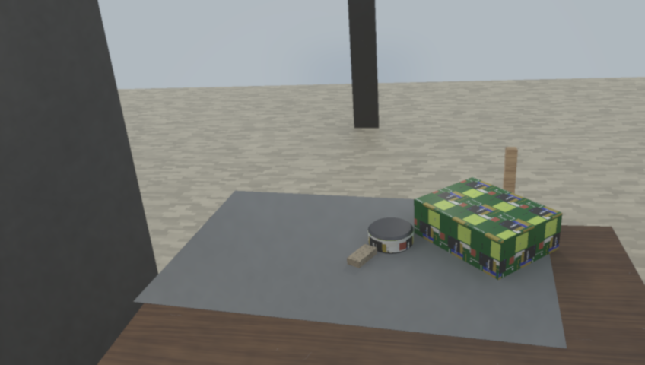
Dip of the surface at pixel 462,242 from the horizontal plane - 90°
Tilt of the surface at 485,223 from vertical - 90°
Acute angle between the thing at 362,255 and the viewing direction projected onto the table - 39°
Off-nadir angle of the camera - 66°
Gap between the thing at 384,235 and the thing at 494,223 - 0.016 metres
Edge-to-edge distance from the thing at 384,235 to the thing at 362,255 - 0.004 metres
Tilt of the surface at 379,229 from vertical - 90°
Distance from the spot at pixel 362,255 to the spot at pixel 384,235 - 0.058 metres
